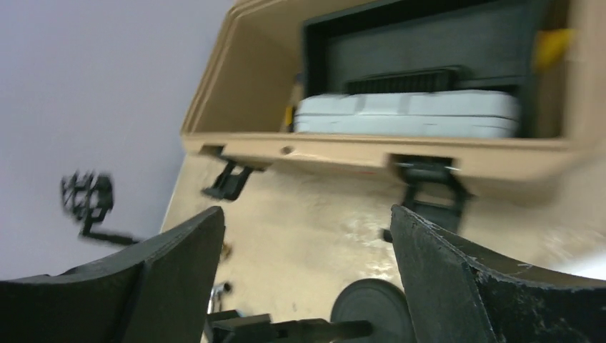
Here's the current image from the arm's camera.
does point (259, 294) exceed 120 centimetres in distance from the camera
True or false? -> False.
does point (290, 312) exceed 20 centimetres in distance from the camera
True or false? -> True.
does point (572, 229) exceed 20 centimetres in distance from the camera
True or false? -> True.
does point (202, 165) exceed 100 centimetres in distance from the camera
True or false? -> False.
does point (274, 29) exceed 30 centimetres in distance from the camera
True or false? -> True.
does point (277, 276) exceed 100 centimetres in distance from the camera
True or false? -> False.
